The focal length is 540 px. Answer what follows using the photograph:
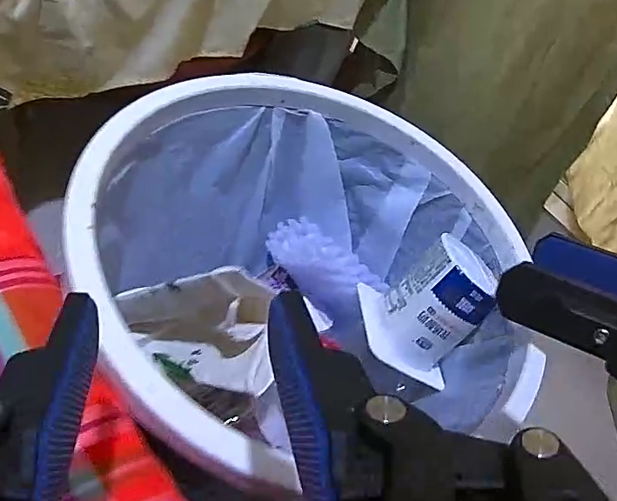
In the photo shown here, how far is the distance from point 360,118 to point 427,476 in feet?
0.924

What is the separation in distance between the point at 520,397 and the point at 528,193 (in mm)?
923

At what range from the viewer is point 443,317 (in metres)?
0.273

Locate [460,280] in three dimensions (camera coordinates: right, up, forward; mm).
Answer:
(78, -17, 266)

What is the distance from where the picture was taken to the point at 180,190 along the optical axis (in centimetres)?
29.9

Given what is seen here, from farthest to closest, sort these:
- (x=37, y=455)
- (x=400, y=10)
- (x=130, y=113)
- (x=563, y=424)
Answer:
(x=400, y=10) → (x=563, y=424) → (x=130, y=113) → (x=37, y=455)

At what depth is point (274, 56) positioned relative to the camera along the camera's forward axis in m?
1.099

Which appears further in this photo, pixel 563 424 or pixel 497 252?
pixel 563 424

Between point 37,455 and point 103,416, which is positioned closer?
point 37,455

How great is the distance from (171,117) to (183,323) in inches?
4.30

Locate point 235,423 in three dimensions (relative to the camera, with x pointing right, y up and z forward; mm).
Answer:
(-31, -83, 245)

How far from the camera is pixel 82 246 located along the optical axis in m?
0.189

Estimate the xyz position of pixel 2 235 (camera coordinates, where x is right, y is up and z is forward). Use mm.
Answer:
(-115, 3, 181)

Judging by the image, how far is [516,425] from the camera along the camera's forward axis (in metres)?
0.211

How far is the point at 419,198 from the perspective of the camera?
33.8cm

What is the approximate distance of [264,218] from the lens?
1.163 ft

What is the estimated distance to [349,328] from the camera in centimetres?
30.3

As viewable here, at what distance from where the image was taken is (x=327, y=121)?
1.087 ft

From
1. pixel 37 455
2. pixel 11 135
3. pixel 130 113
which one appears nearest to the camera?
pixel 37 455

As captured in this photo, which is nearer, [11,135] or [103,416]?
[103,416]

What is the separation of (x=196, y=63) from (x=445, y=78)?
0.492 m

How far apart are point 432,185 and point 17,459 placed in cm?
29.9

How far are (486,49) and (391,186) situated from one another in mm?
713
